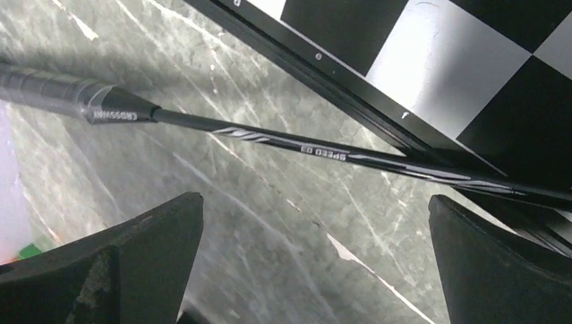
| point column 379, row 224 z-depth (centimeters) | 19.2 |
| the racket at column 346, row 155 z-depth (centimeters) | 14.6 |
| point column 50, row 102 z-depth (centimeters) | 24.1 |
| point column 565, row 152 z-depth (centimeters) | 10.3 |
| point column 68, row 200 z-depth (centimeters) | 41.8 |
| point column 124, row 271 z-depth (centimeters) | 9.8 |
